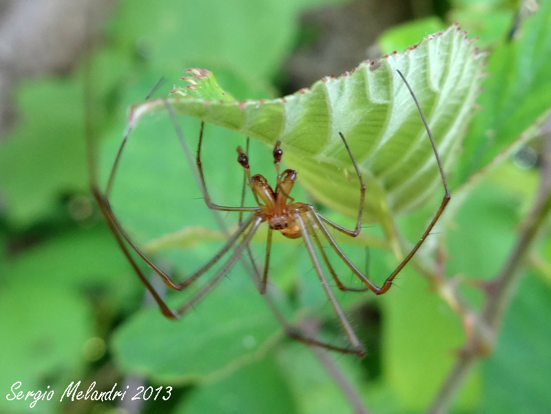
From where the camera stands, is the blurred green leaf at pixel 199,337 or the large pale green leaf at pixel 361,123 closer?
the large pale green leaf
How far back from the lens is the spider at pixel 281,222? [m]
around 0.060 metres
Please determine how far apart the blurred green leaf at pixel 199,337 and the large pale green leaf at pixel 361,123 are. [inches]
around 1.3 inches
